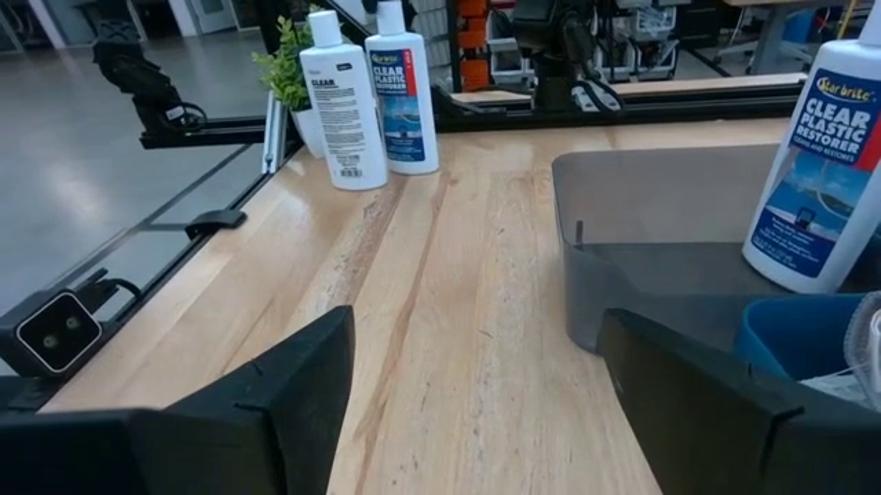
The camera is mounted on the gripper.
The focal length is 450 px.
- pre-approach TCP alignment for the white cap seen at (x=322, y=19) (metres; count left and up as positive): (+0.123, +0.112)
- fingertip advance needed to reach the white cap seen at (x=322, y=19) (metres): 0.369
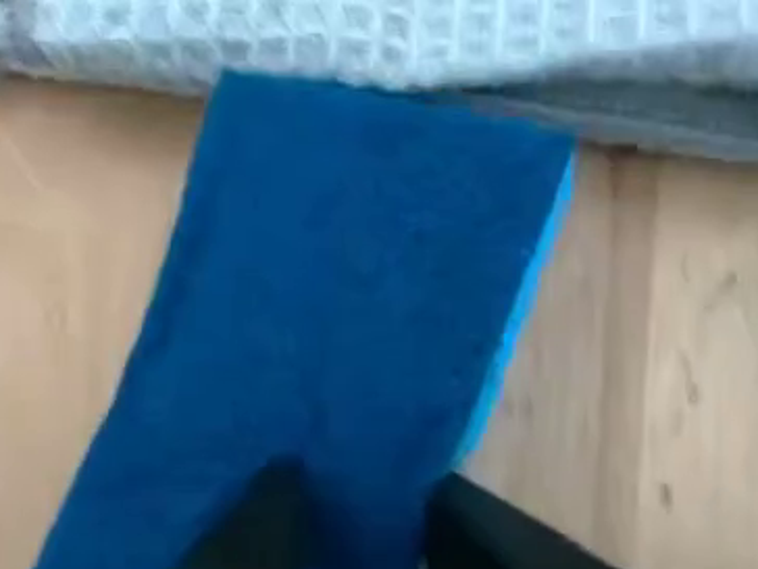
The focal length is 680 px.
- fingertip advance needed to reach the blue sponge seen at (x=371, y=199) (metres): 0.005
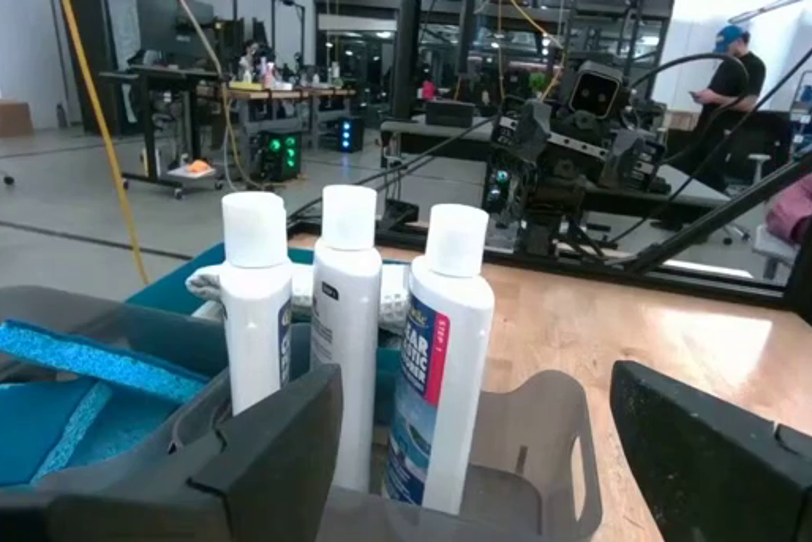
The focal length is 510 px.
- fingertip advance needed to reach the blue sponge seen at (x=71, y=354) (metres): 0.143
